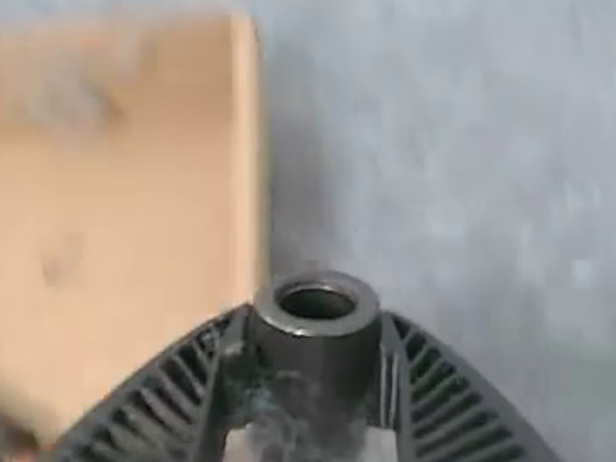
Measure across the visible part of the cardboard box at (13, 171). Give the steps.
Physical size ≈ 14.3 cm
Edge pixels: (3, 30), (32, 421)
Apparent size = √((32 − 3)² + (421 − 30)²) = 392 px
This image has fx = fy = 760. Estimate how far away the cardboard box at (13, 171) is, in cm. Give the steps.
Depth = focal length × physical size / apparent size = 760 × 14.3 / 392 = 27.7 cm
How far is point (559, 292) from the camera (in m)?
0.256
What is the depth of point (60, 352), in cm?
25.5
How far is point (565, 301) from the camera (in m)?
0.254
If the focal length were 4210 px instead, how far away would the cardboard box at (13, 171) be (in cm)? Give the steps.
Depth = focal length × physical size / apparent size = 4210 × 14.3 / 392 = 153.6 cm
